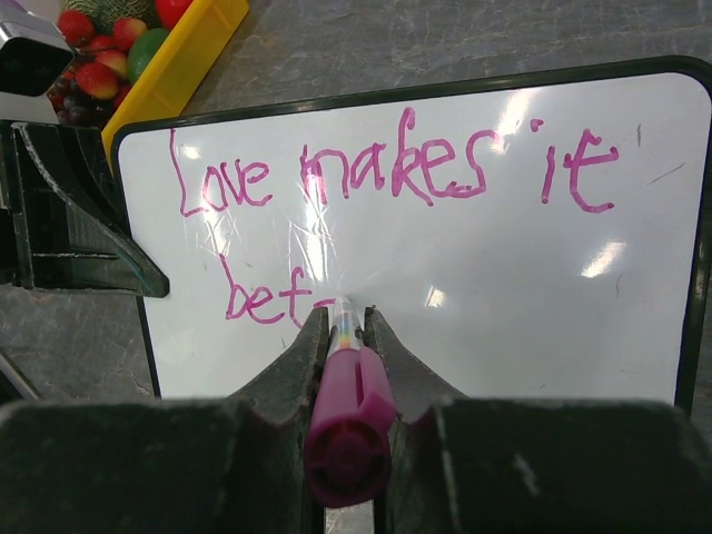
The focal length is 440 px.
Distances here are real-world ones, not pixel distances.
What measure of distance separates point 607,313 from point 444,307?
6.7cm

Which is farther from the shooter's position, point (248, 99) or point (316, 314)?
point (248, 99)

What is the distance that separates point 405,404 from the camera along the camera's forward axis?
0.074 metres

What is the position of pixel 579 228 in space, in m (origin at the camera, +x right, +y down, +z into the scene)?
(0.090, -0.016, 0.173)

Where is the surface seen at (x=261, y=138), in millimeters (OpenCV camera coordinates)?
(-46, -65, 219)

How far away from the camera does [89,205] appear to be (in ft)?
0.852

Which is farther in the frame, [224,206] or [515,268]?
[224,206]

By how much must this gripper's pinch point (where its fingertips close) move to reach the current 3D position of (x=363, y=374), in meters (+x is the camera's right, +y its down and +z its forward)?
(0.004, 0.003, -0.062)

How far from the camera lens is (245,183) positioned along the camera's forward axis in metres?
0.229

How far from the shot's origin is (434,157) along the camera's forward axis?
0.189 m

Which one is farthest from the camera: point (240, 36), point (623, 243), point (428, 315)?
point (240, 36)

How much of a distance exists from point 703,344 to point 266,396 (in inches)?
10.22

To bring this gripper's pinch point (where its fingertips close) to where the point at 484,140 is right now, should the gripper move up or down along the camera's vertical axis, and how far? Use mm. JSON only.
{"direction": "up", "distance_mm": 71}

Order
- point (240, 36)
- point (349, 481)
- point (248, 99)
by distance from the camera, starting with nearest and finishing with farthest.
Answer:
point (349, 481)
point (248, 99)
point (240, 36)

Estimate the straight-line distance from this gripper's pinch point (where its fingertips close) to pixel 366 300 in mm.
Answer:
69

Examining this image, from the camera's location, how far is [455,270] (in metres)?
0.196

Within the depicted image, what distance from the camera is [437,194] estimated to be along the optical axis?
0.192 meters

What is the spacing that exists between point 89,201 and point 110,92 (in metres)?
0.280

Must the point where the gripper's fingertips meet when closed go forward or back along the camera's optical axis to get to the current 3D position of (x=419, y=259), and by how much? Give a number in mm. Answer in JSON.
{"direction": "forward", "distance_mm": 52}

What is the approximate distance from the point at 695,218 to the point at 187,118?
23.8 centimetres

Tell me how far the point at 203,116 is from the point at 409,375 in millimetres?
197

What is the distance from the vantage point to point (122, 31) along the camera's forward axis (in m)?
0.486

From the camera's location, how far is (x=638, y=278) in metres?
0.169

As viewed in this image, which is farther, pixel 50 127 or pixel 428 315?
pixel 50 127

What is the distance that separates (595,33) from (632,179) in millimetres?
245

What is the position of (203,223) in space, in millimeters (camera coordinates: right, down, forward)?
(-86, -25, 247)

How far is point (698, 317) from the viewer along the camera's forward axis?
16.6cm
